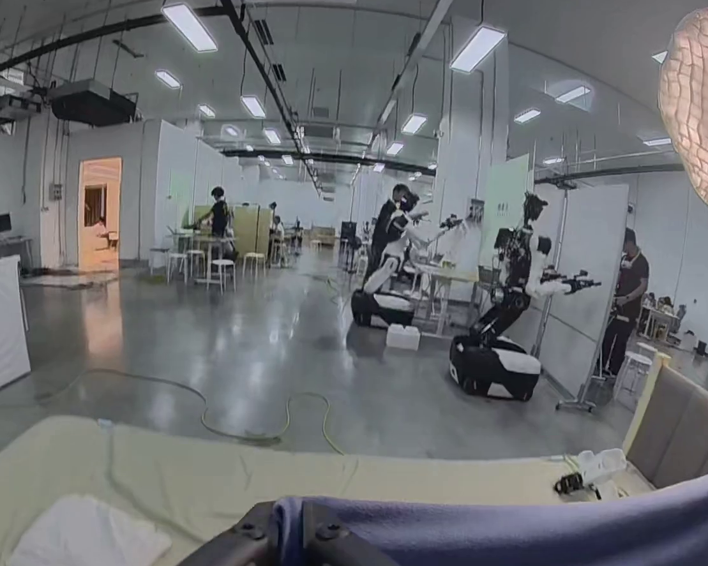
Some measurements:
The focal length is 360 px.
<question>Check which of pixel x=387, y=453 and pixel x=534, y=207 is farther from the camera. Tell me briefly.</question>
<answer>In this photo, of pixel x=387, y=453 and pixel x=534, y=207, the more distant one is pixel x=534, y=207.</answer>
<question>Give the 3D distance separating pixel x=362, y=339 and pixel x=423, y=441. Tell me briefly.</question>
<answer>distance from pixel x=362, y=339 to pixel x=423, y=441 is roughly 1.74 meters</answer>
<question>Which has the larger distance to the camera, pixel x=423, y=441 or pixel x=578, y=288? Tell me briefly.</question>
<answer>Of pixel x=423, y=441 and pixel x=578, y=288, the camera is farther from pixel x=578, y=288.</answer>
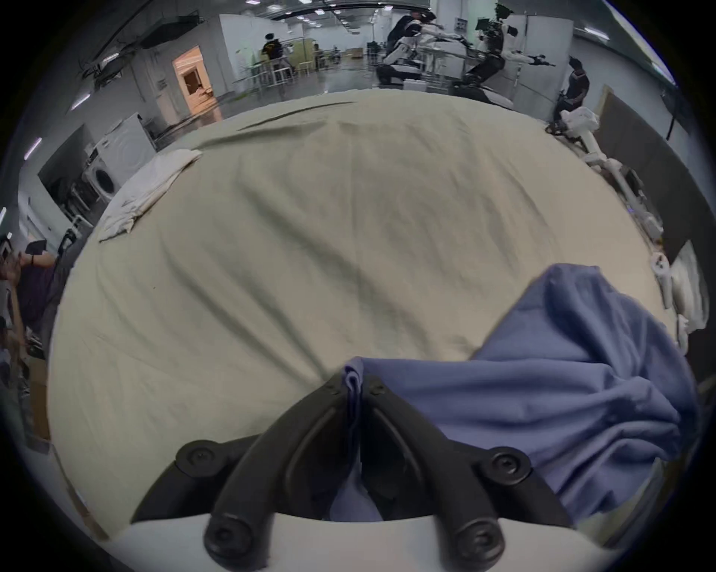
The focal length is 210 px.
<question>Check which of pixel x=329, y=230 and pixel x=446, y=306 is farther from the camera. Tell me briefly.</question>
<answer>In this photo, of pixel x=329, y=230 and pixel x=446, y=306, the more distant one is pixel x=329, y=230.</answer>
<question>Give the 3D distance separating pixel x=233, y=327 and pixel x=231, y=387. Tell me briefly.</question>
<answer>distance from pixel x=233, y=327 to pixel x=231, y=387 is roughly 0.04 meters</answer>
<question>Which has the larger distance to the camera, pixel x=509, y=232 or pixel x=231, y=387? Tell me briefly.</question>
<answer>Of pixel x=509, y=232 and pixel x=231, y=387, the camera is farther from pixel x=509, y=232.</answer>
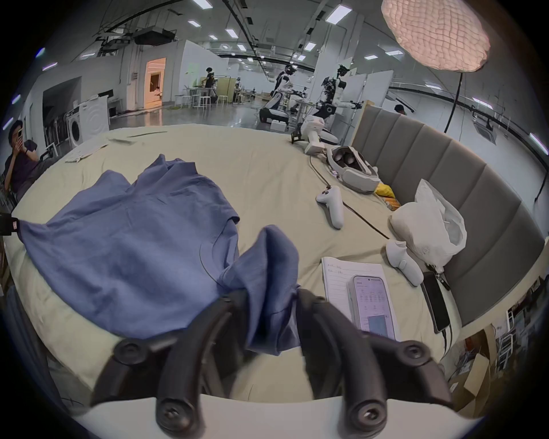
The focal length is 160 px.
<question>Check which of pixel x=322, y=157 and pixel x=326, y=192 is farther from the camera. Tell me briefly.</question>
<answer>In this photo, of pixel x=322, y=157 and pixel x=326, y=192, the more distant one is pixel x=322, y=157.</answer>
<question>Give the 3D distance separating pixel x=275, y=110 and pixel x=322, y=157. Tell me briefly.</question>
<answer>distance from pixel x=275, y=110 to pixel x=322, y=157 is roughly 3.39 meters</answer>
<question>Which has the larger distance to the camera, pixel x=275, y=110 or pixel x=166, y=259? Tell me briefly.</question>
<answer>Of pixel x=275, y=110 and pixel x=166, y=259, the camera is farther from pixel x=275, y=110.</answer>
